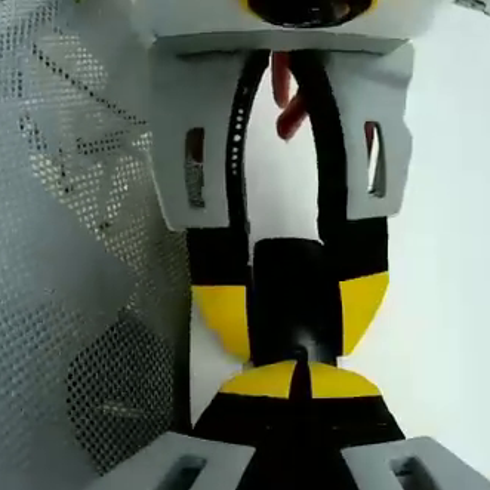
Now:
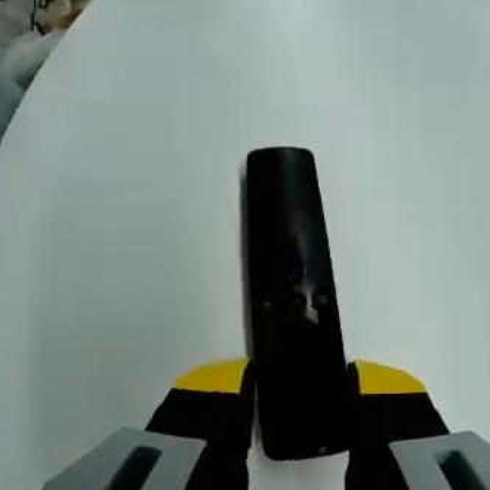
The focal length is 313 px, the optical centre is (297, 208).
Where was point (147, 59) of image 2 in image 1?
hidden
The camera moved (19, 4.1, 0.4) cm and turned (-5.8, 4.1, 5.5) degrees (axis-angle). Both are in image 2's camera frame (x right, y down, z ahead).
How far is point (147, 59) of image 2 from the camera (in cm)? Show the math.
Same point in image 1: hidden, so can't triangulate
Estimated depth ≈ 23.6 cm
